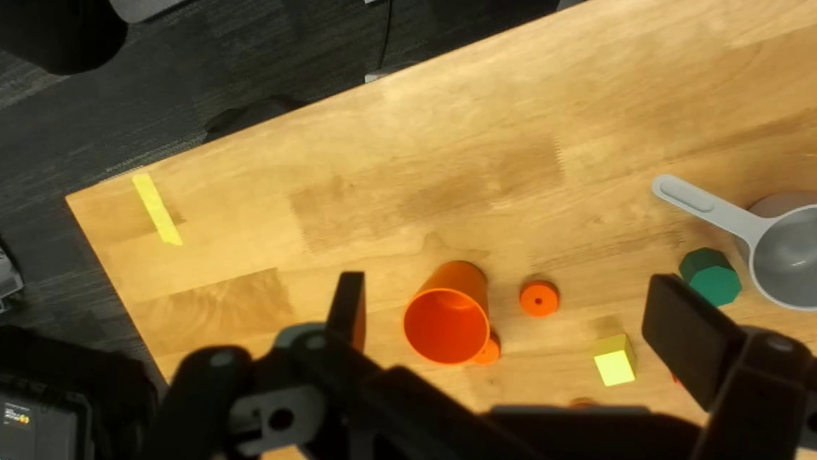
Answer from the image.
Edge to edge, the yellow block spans 1.4 inches.
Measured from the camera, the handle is 15.6 inches away.
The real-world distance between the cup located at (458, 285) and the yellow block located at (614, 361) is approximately 6.6 inches.
